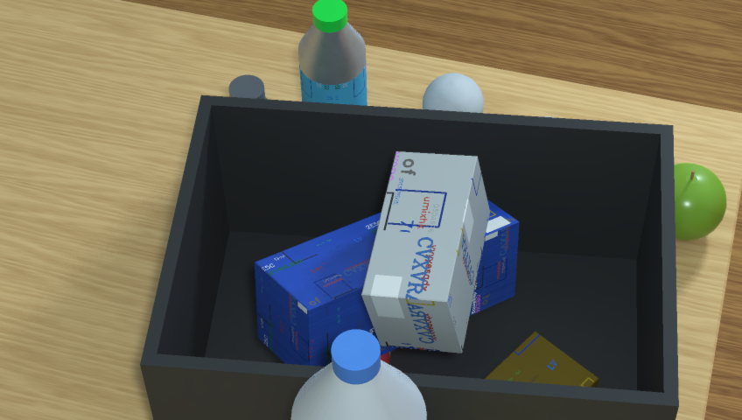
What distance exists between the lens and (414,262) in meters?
1.148

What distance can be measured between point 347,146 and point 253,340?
185 mm

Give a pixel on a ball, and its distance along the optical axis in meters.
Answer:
(453, 94), 1.445 meters

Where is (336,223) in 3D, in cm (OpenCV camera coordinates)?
(-3.0, 1.2, 139.3)

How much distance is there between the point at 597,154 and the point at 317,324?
282 mm

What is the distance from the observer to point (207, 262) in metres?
1.319

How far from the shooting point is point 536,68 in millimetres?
2446

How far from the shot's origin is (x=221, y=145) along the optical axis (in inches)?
52.17

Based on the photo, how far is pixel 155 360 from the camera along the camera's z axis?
44.70 inches

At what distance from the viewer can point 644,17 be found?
8.236 ft

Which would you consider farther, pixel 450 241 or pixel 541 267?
pixel 541 267

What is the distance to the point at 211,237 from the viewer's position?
1327mm

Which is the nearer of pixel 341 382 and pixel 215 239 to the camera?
pixel 341 382

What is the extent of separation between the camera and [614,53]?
246.2 centimetres

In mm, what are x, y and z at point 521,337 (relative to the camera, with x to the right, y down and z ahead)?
(126, 107, 1342)

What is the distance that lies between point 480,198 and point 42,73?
536mm

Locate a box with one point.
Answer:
(427,252)

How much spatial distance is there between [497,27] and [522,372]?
1.288 meters
